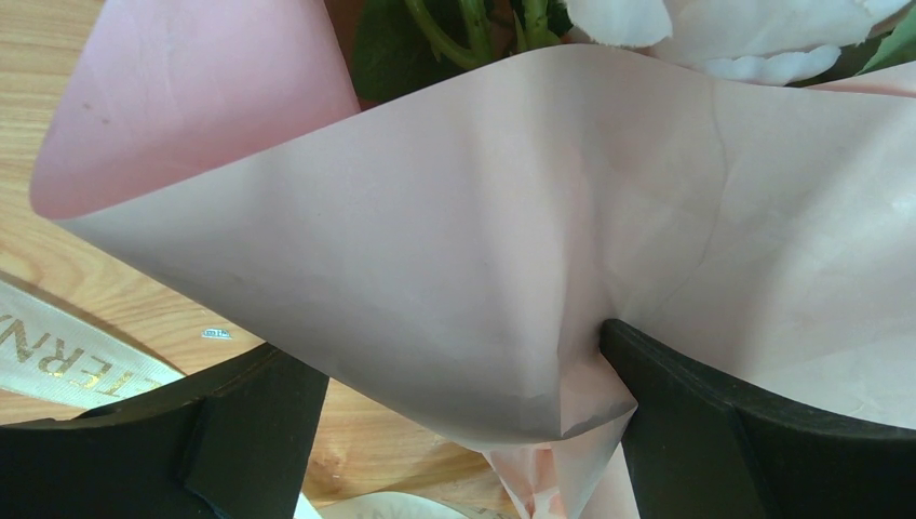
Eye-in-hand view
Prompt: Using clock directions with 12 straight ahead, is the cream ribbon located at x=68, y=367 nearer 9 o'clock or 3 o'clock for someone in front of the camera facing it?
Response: 3 o'clock

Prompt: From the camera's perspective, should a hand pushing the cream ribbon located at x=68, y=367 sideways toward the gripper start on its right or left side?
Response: left

